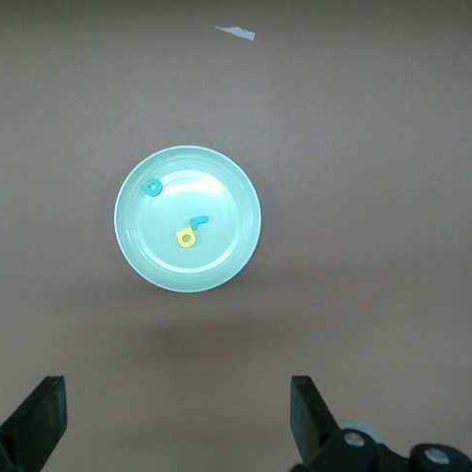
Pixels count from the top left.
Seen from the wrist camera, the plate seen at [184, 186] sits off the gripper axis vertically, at 105 mm up.
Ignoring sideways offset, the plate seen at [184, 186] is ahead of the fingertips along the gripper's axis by 375 mm.
